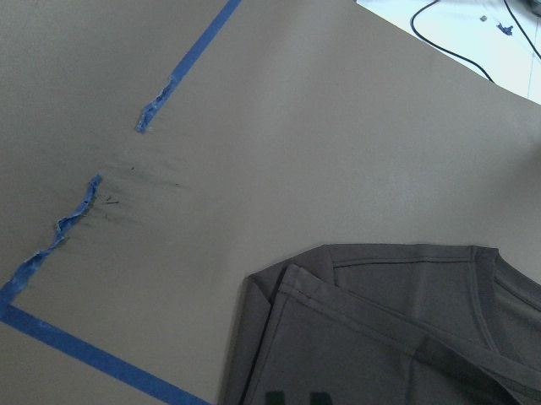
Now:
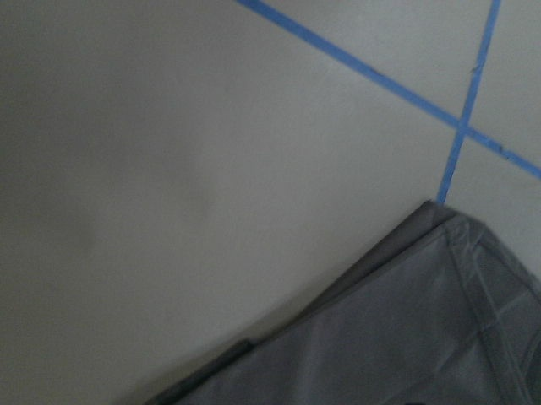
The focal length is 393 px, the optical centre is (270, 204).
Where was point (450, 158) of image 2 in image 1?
out of view
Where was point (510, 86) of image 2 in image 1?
out of view
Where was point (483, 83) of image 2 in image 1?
out of view
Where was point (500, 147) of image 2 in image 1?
out of view
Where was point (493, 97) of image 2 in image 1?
out of view
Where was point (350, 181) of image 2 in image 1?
out of view
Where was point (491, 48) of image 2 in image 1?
out of view
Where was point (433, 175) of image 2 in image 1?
out of view
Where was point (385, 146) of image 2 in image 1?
out of view
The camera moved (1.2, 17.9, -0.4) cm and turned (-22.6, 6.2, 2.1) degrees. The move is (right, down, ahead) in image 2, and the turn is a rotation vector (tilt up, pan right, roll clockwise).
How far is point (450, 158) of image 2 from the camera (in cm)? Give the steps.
Match in image 1: out of view, so can't triangulate
Estimated depth: about 34.9 cm
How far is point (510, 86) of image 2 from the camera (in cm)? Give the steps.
Match in image 1: out of view, so can't triangulate
Estimated depth: about 38.2 cm
